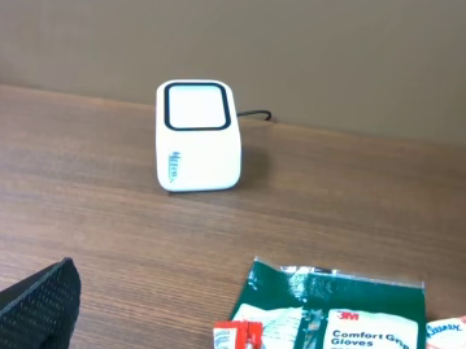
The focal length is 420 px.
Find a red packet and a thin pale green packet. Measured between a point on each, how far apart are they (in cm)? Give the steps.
Red packet: pixel (236, 332), depth: about 27.7 cm
Thin pale green packet: pixel (340, 318), depth: about 28.8 cm
Gap across the image: about 7.0 cm
Depth gap = 28.8 - 27.7 = 1.1 cm
Straight-line distance = sqrt(gap across the image^2 + depth gap^2) = sqrt(7.0^2 + 1.1^2) = 7.1 cm
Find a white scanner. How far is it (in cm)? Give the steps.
Location: (199, 135)
Edges: (156, 135), (239, 135)
Size in the image = 239 - 156 = 83 px
Physical size: about 8.7 cm
Depth = focal length * physical size / size in the image = 420 * 8.7 / 83 = 44.0 cm
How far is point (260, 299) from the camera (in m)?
0.32
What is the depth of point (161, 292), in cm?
32.7
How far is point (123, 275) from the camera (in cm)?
33.9
